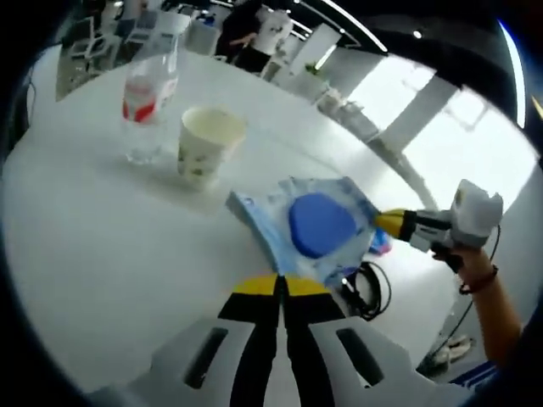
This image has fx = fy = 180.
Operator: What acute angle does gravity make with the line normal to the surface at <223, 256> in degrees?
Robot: 0 deg
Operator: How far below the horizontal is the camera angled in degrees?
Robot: 42 deg
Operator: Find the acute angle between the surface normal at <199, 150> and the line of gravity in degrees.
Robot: 84 deg
